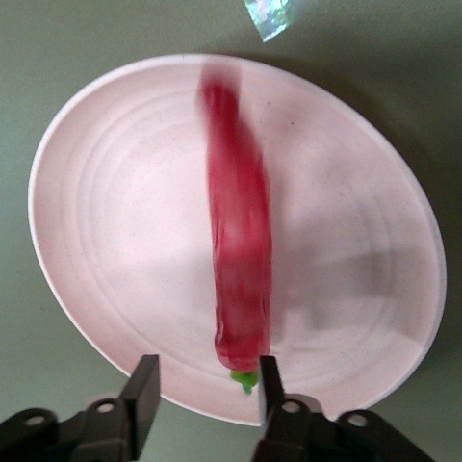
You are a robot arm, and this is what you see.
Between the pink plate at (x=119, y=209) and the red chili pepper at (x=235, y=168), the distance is 3.0 inches.
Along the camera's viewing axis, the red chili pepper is 5.7 inches out.
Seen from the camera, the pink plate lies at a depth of 7.5 inches.
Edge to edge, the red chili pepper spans 1.0 inches.
